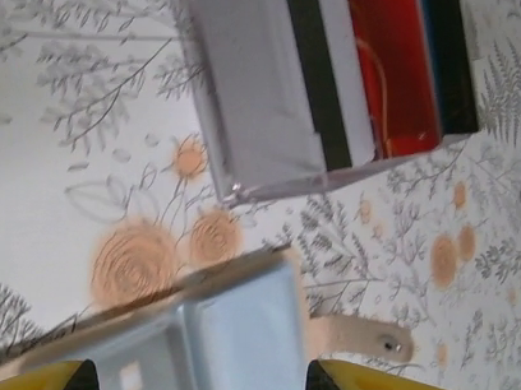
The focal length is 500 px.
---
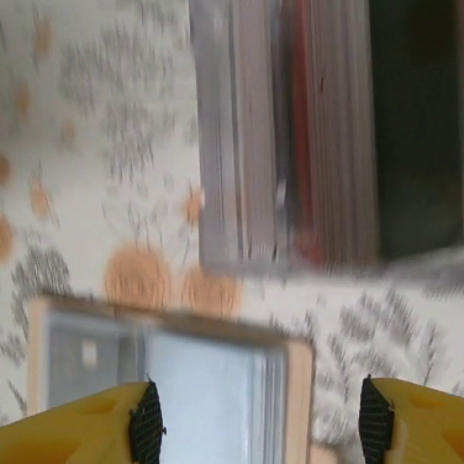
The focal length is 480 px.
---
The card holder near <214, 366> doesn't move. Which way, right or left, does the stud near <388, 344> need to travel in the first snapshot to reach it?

Left.

